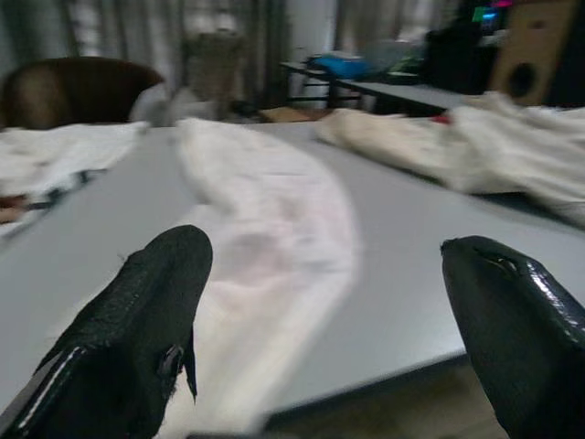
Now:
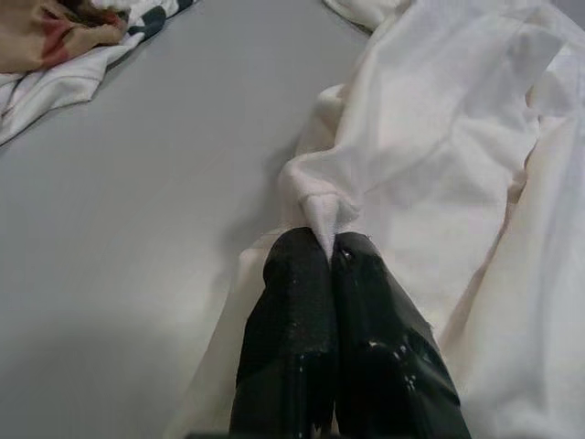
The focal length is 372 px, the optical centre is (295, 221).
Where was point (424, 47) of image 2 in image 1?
hidden
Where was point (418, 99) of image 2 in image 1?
hidden
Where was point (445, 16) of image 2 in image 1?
[198, 225]
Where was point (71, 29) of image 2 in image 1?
out of view
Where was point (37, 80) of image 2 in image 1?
out of view
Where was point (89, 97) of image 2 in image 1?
out of view
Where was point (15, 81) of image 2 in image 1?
out of view
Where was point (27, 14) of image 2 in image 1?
out of view
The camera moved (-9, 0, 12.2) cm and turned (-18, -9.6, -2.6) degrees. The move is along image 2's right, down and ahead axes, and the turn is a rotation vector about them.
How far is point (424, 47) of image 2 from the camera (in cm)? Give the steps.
In image 1: hidden, so can't triangulate
Depth by eye ≈ 15.5 cm
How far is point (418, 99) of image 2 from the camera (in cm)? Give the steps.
In image 1: hidden, so can't triangulate
Depth by eye ≈ 14.7 cm
